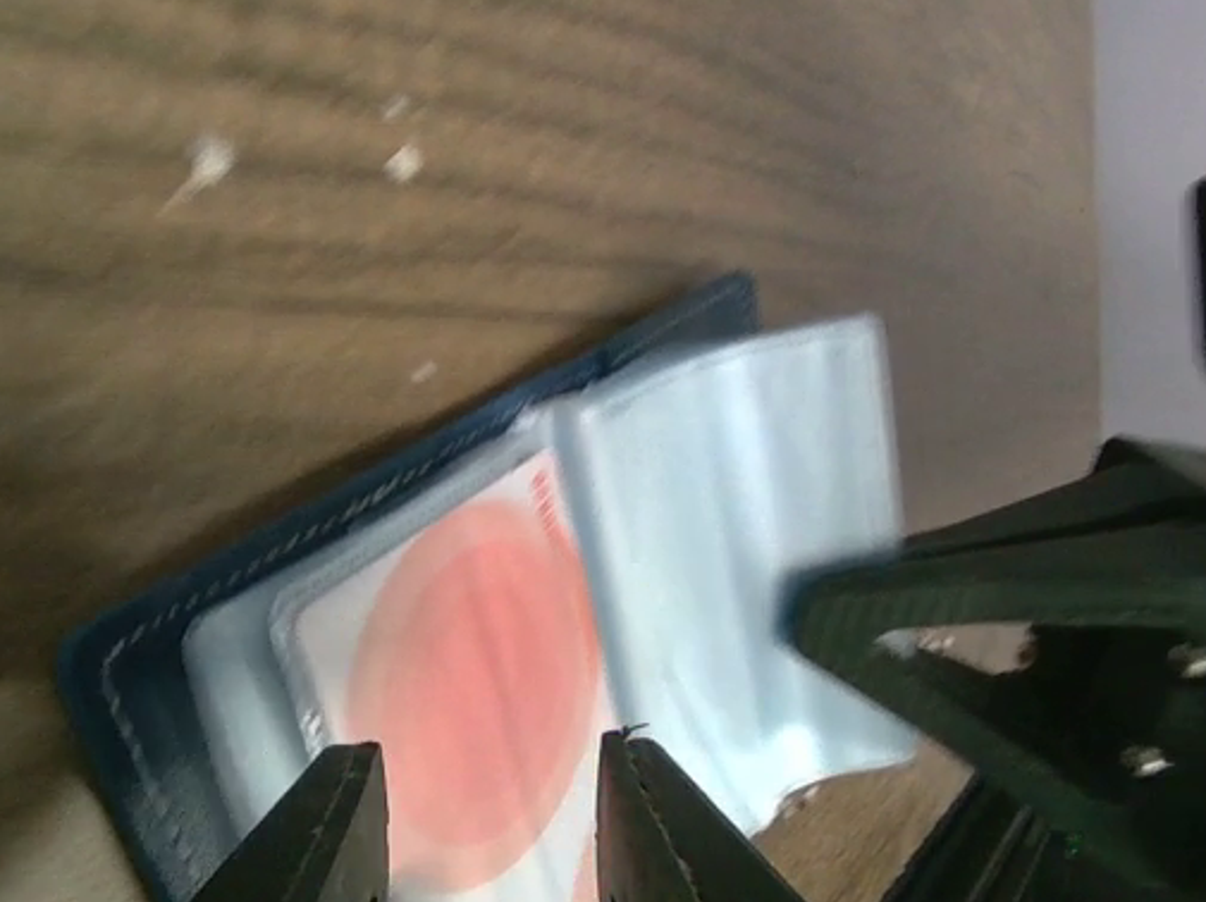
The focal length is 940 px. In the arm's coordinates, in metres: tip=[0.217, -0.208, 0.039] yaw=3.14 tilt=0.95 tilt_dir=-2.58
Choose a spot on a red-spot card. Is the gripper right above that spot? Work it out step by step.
Red-spot card: at (474, 650)
Where the gripper would land: (327, 750)
Gap right in the image ~ 0.026 m
Gap up in the image ~ 0.008 m
Image right, in the arm's axes = (cos(yaw), sin(yaw)) = (cos(3.14), sin(3.14)) = (-1.000, 0.002)
Image up, in the arm's axes = (-sin(yaw), cos(yaw)) = (-0.002, -1.000)
Move = gap right * image right + gap up * image up = 0.026 * (-1.000, 0.002) + 0.008 * (-0.002, -1.000) = (-0.026, -0.008) m
Goal = tip + move = (0.217, -0.208) + (-0.026, -0.008) = (0.191, -0.216) m
Length of the move = sqrt((-0.026)**2 + (-0.008)**2) = 0.027 m
Lined up (within 0.02 m)? 0.027 >= 0.02, so no
